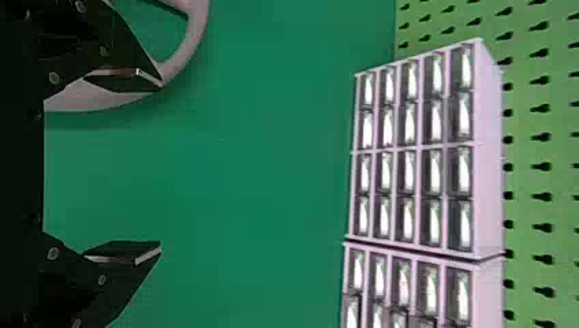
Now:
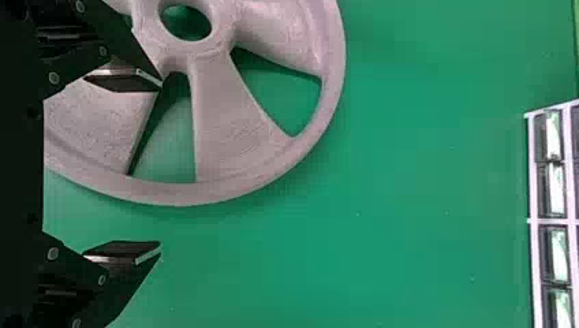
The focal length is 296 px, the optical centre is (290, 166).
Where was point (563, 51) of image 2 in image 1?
[385, 31]
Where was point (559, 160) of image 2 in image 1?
[370, 108]
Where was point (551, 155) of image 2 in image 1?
[367, 104]
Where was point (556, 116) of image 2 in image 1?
[372, 77]
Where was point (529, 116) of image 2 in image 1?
[357, 76]
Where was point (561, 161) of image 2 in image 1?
[372, 110]
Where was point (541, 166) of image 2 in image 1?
[361, 113]
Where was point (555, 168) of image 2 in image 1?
[368, 115]
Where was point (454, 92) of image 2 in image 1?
[304, 48]
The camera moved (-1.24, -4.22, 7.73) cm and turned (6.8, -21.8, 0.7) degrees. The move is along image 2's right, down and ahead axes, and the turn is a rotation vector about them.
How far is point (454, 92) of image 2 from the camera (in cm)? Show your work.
Same point in image 1: (304, 48)
Lens distortion: small
Without the rotation = (304, 48) rotated by (-6.8, 21.8, -0.7) degrees = (420, 78)
Shift in x = 420 − 454 = -34 px
Pixels from centre = 420 − 290 = 130 px
Depth = (focal length × move right − pixels from centre × move ahead) / shift = (296 × (-1.24) − 130 × 7.73) / (-34) = (-367.04 − 1004.9) / (-34) = -1371.94 / (-34) = 40.4 cm
